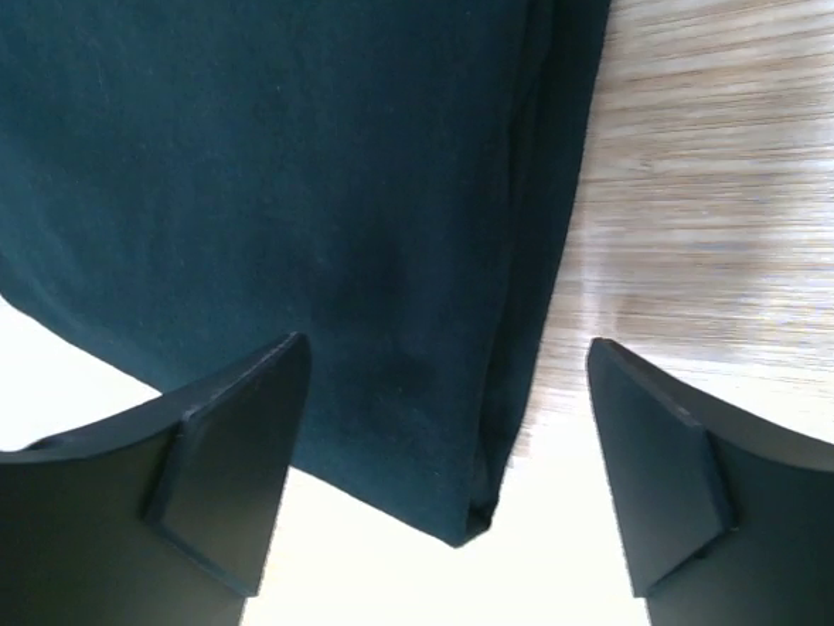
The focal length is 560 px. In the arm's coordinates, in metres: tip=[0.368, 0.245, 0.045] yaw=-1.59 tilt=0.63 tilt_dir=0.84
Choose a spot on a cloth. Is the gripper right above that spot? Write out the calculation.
Cloth: pixel (316, 140)
Where the gripper would land: (458, 338)
Offset right in the image ≈ -0.044 m
Offset up in the image ≈ 0.050 m
Image right, in the arm's axes = (cos(yaw), sin(yaw)) = (cos(-1.59), sin(-1.59)) = (-0.019, -1.000)
Image up, in the arm's axes = (-sin(yaw), cos(yaw)) = (1.000, -0.019)
Move = offset right × image right + offset up × image up = -0.044 × (-0.019, -1.000) + 0.050 × (1.000, -0.019) = (0.051, 0.043) m
Target = tip + move = (0.368, 0.245) + (0.051, 0.043) = (0.419, 0.288) m
Distance to move = √(0.051² + 0.043²) = 0.067 m
Lined up (within 0.02 m)? 0.067 ≥ 0.02, so no
